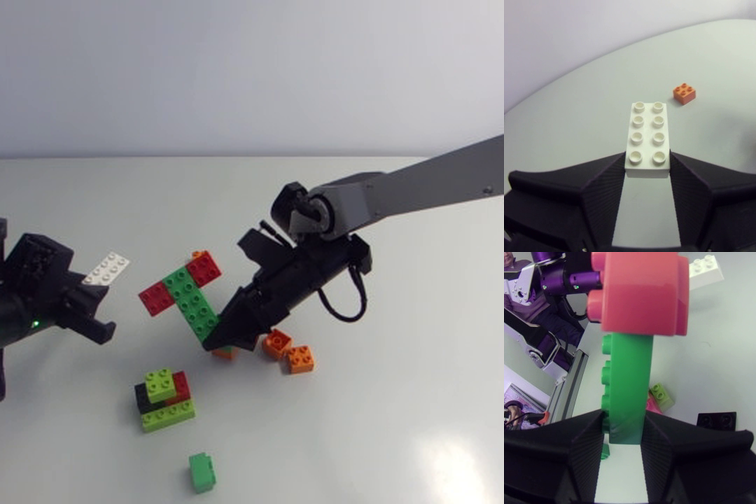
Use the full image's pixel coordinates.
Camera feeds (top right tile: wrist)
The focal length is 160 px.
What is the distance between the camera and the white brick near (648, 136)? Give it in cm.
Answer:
The white brick near (648, 136) sits about 11.9 cm away.
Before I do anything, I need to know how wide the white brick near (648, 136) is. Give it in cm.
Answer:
3.1 cm
